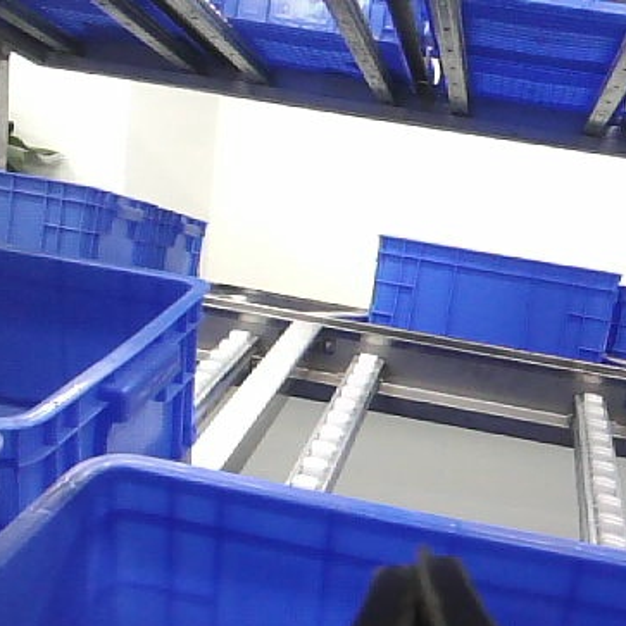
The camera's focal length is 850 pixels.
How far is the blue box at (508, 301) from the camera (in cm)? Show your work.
Real size: about 42.7 cm
Endpoints: (376, 280), (610, 318)
Size in pixels = sqrt((610 - 376)^2 + (318 - 280)^2) = 237 px
Depth = focal length * real size / size in pixels = 850 * 42.7 / 237 = 153.1 cm
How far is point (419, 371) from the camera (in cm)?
116.4
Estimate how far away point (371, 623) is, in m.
0.095
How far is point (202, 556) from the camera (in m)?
0.501
